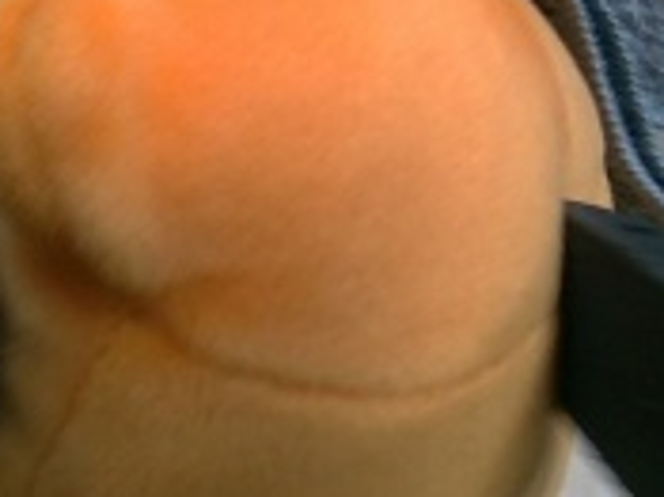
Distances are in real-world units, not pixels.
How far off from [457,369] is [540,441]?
0.021m

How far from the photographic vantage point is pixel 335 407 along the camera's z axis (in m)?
0.077

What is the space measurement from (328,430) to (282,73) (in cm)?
3.3

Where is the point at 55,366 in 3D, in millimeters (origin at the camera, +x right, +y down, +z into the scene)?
(-27, 11, 77)

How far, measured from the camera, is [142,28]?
74 millimetres

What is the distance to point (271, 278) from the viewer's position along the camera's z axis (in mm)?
75

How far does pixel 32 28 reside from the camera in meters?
0.074

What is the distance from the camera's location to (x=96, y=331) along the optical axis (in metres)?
0.076

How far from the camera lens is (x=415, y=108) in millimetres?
79

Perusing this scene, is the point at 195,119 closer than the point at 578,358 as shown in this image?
Yes

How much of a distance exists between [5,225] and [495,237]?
0.157 feet

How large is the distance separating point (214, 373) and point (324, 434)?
1.1 centimetres

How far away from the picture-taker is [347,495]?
80 millimetres

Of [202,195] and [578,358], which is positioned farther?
[578,358]

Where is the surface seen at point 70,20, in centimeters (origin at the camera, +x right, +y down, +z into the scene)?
(-2.5, -2.1, 7.3)

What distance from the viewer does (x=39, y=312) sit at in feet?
0.252

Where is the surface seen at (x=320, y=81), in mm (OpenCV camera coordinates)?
(-1, -15, 76)

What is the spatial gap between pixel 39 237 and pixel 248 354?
0.023 metres

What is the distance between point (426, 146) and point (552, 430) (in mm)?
39

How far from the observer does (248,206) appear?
0.074m
